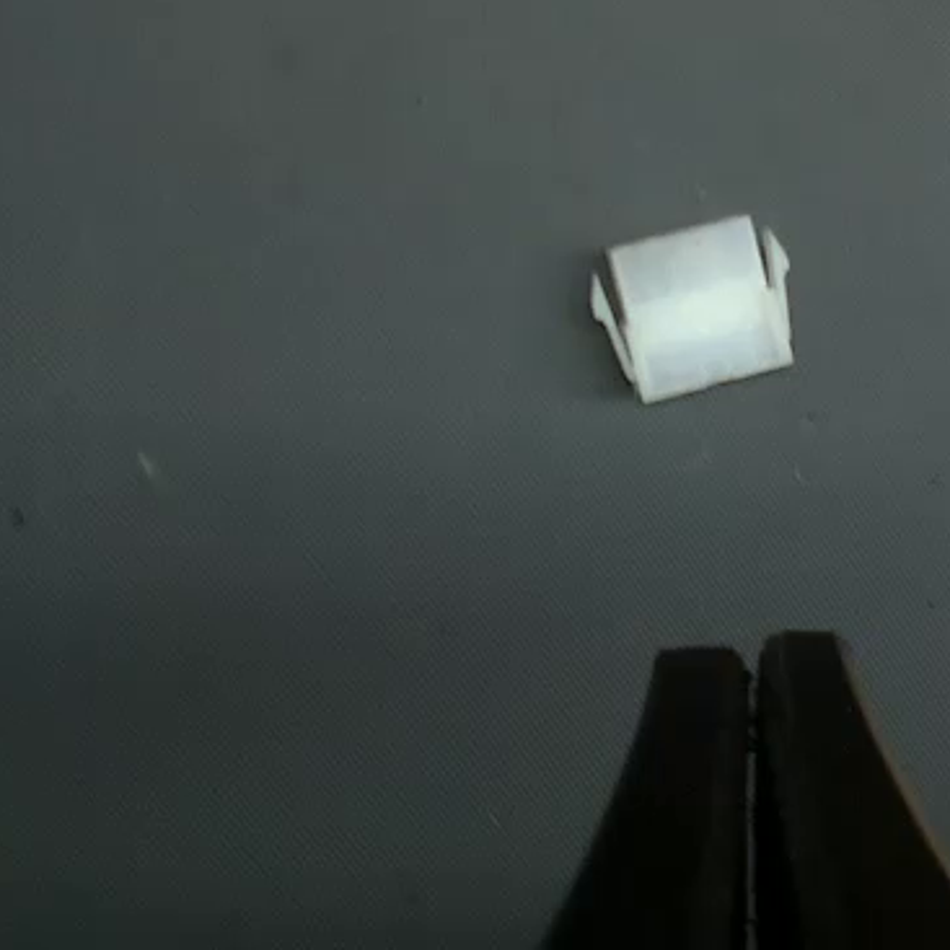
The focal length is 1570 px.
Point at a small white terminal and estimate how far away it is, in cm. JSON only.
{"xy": [700, 311], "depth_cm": 24.1}
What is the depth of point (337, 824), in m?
0.251
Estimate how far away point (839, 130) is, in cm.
25.4
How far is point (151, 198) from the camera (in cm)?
23.8
